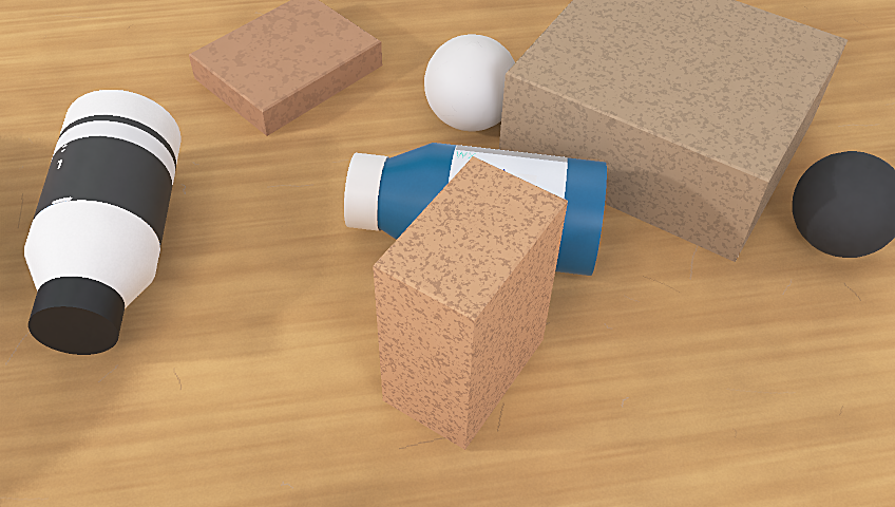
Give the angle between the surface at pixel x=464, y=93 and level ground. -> 63°
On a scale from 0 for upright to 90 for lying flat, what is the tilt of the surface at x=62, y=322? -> 0°
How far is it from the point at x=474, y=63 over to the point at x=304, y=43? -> 0.09 m
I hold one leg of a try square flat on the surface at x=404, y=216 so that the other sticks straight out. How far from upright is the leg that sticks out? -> 67°
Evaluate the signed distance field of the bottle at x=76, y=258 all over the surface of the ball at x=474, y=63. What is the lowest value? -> 0.11 m
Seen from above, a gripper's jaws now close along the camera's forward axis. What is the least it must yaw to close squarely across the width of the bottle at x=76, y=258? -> 87°
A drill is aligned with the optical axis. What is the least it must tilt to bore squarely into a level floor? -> 39°
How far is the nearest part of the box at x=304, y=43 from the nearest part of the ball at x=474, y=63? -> 0.04 m
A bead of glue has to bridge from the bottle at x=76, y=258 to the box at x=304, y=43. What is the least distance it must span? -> 0.04 m
